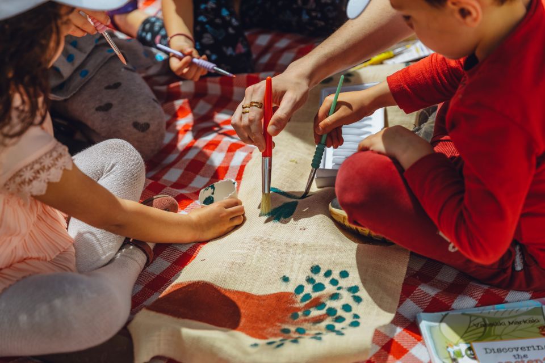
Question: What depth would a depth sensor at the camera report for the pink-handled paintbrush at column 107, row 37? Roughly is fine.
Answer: Approximately 1153 millimetres

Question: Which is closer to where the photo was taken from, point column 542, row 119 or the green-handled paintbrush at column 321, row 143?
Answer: Point column 542, row 119

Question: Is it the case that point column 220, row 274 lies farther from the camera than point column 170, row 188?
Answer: No

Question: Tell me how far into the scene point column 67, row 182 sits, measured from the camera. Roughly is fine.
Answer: Approximately 928 millimetres

